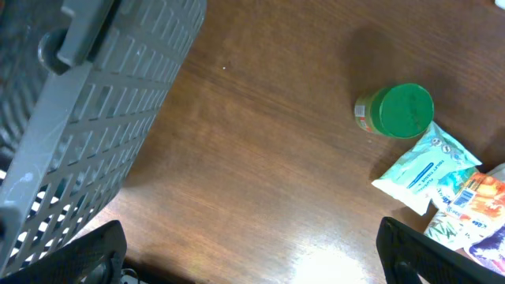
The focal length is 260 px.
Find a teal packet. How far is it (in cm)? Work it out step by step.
Pixel: (439, 157)
Edge pixels: (399, 199), (458, 141)
Span in pixels = √((458 − 399)² + (199 − 141)²) = 83 px
Actual span ≈ 11.5 cm
Depth = focal length × actual span / span in pixels = 260 × 11.5 / 83 = 36.0 cm
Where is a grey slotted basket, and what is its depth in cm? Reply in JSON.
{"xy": [100, 101], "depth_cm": 17.5}
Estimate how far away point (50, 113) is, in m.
0.138
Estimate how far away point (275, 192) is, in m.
0.403
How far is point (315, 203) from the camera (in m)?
0.405
